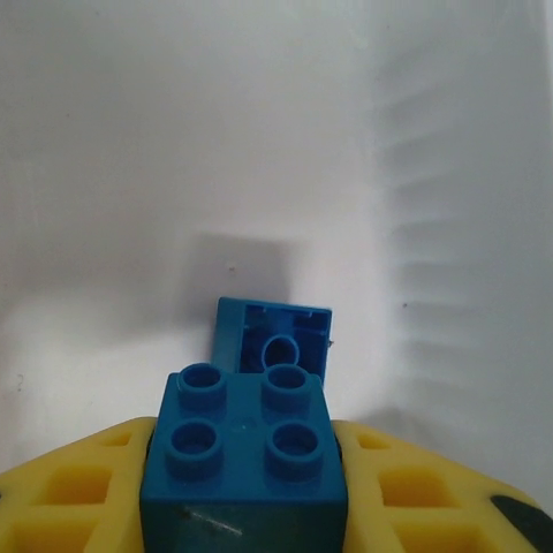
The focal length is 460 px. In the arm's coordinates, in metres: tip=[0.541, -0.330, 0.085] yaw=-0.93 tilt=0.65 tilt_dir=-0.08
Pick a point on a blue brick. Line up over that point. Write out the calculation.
Blue brick: at (243, 477)
Going straight down, the gripper lands at: (161, 389)
Gap right in the image ≈ -0.012 m, after correcting for the viewing angle (in raw pixels, the point is right of the landing spot)
Gap up in the image ≈ 0.005 m, after correcting for the viewing angle (in raw pixels, the point is below the landing spot)
Image right, in the arm's axes = (cos(yaw), sin(yaw)) = (cos(-0.93), sin(-0.93)) = (0.598, -0.802)
Image up, in the arm's axes = (-sin(yaw), cos(yaw)) = (0.802, 0.598)
Move = gap right × image right + gap up × image up = -0.012 × (0.598, -0.802) + 0.005 × (0.802, 0.598) = (-0.003, 0.013) m
Target = tip + move = (0.541, -0.330) + (-0.003, 0.013) = (0.538, -0.317) m
Distance to move = √((-0.003)² + 0.013²) = 0.013 m
Lined up before the move (within 0.02 m)? 0.013 < 0.02, so yes
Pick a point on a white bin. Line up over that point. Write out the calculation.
White bin: at (103, 166)
Going straight down, the gripper lands at: (161, 389)
Gap right in the image ≈ -0.019 m
Gap up in the image ≈ 0.069 m
Image right, in the arm's axes = (cos(yaw), sin(yaw)) = (cos(-0.93), sin(-0.93)) = (0.598, -0.802)
Image up, in the arm's axes = (-sin(yaw), cos(yaw)) = (0.802, 0.598)
Move = gap right × image right + gap up × image up = -0.019 × (0.598, -0.802) + 0.069 × (0.802, 0.598) = (0.044, 0.057) m
Target = tip + move = (0.541, -0.330) + (0.044, 0.057) = (0.585, -0.273) m
Distance to move = √(0.044² + 0.057²) = 0.072 m
Lined up before the move (within 0.02 m)? 0.072 ≥ 0.02, so no
